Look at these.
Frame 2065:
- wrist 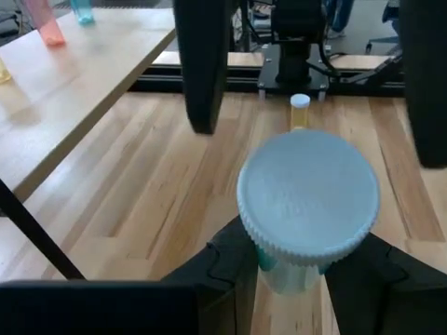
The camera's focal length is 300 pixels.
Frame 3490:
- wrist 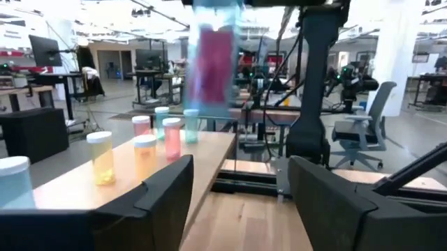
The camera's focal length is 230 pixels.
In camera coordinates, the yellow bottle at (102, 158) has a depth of 0.267 metres.
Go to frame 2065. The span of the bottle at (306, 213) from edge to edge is 0.029 metres.
